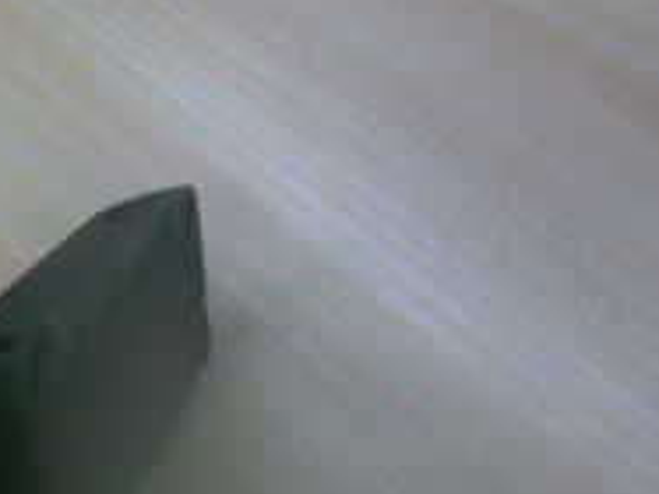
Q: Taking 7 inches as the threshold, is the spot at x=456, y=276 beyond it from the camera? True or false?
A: False
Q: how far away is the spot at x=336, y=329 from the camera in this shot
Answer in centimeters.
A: About 10.9 centimeters from the camera.
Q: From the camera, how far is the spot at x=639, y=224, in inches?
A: Roughly 4.3 inches.
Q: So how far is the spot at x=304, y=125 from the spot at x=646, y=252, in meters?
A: About 0.056 meters, straight-line.
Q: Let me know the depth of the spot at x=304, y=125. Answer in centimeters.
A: 12.2 centimeters.
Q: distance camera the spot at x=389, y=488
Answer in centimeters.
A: Its depth is about 9.9 centimeters.
